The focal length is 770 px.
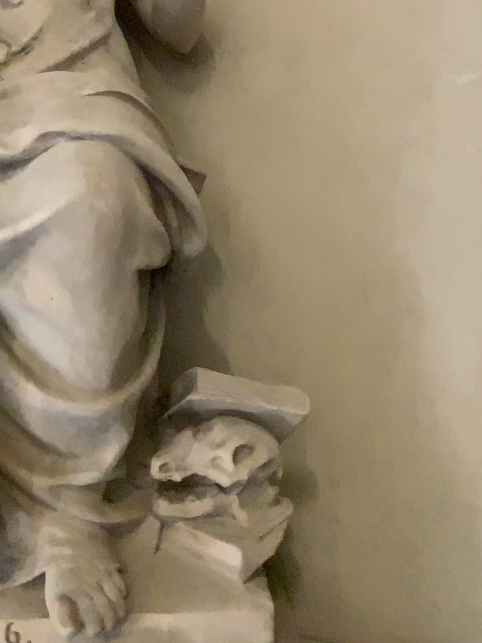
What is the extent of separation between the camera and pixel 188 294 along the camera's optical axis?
9.71 feet

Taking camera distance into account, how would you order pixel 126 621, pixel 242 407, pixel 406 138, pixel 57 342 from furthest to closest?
pixel 406 138 → pixel 242 407 → pixel 126 621 → pixel 57 342

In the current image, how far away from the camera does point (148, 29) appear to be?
2890 millimetres

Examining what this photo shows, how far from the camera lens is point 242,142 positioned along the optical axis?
9.59ft

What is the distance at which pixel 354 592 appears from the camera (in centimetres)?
269

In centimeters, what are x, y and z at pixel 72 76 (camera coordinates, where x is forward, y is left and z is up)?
(213, 47, 68)

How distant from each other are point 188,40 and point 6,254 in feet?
4.35

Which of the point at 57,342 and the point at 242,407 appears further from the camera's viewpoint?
the point at 242,407

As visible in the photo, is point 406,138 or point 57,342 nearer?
point 57,342

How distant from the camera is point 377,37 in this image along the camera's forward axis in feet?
8.82

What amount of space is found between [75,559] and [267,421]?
639mm

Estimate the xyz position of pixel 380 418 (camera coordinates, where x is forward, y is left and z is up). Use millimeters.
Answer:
(2653, -479, -331)

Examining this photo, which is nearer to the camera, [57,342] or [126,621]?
[57,342]

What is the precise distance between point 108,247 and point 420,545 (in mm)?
1484

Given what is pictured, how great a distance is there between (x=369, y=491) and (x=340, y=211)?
98 cm

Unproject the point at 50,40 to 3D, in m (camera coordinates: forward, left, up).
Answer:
(2.26, 0.56, 0.83)

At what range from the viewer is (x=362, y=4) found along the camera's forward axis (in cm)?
273

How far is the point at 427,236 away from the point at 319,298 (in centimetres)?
46

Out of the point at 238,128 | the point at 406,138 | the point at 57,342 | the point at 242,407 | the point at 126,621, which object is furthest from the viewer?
the point at 238,128

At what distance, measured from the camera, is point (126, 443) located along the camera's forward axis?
90.5 inches

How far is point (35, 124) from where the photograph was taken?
6.15 feet

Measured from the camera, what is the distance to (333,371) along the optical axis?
2.76m

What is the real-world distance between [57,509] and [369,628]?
123 cm
